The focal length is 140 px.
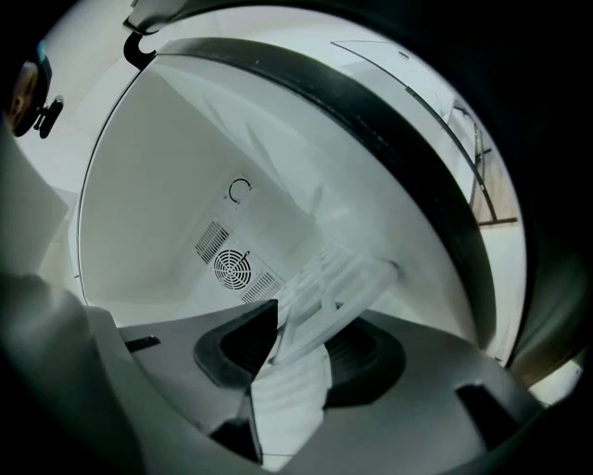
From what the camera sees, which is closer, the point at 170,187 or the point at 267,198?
the point at 170,187

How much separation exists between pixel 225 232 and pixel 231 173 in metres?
0.110

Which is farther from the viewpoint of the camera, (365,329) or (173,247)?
(173,247)

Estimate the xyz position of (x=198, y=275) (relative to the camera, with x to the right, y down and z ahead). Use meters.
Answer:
(-0.213, 0.088, 0.263)

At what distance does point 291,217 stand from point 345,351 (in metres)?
0.200

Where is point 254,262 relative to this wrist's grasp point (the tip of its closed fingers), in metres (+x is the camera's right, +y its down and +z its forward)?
(-0.070, -0.003, 0.142)

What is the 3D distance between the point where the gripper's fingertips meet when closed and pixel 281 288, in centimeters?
15.5

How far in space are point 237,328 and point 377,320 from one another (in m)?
0.077

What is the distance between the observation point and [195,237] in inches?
10.01

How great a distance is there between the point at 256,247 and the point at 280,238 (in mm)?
47

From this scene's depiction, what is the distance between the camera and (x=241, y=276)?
0.826 ft

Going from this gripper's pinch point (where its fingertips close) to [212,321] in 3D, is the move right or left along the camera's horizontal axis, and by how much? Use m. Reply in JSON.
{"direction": "left", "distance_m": 0.040}

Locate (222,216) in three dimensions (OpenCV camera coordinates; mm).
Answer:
(-139, -35, 245)

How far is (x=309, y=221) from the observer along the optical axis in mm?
238

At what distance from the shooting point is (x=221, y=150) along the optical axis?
176 millimetres

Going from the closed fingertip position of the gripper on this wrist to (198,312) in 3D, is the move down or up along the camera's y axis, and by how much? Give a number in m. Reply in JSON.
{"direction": "down", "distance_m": 0.134}

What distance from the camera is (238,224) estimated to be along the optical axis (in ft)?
0.802

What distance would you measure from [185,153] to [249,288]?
0.804ft

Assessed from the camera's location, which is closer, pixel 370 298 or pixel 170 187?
pixel 370 298

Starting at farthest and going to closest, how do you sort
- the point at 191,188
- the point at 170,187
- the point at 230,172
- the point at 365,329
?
the point at 230,172, the point at 191,188, the point at 170,187, the point at 365,329

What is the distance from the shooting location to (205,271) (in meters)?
0.260

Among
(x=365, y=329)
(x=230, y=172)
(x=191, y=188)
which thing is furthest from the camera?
(x=230, y=172)

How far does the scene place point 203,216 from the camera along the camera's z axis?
247 mm

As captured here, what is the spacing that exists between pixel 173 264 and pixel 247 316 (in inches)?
12.77

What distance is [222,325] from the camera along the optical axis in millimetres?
62

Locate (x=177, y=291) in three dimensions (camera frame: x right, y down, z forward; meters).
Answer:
(-0.288, 0.138, 0.265)

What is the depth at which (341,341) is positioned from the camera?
7.8cm
